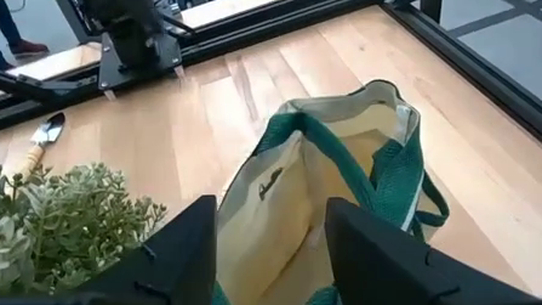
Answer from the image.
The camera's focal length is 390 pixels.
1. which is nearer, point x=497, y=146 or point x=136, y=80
Point x=497, y=146, by the look of it.
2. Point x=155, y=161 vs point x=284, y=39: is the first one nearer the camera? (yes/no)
yes
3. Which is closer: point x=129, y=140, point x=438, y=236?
Point x=438, y=236 is closest.
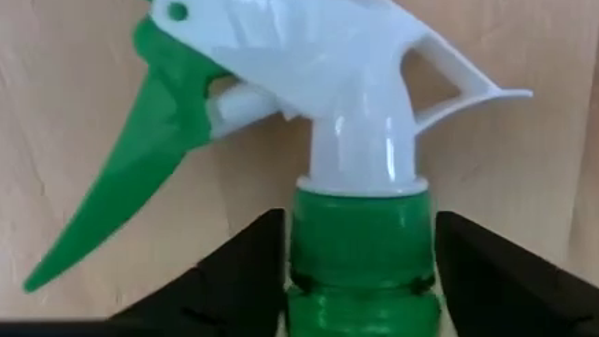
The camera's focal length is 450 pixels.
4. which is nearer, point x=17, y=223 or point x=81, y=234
Point x=81, y=234, by the look of it.
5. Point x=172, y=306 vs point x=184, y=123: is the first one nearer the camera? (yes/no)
yes
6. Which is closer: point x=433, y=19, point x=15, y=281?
Point x=433, y=19 is closest.
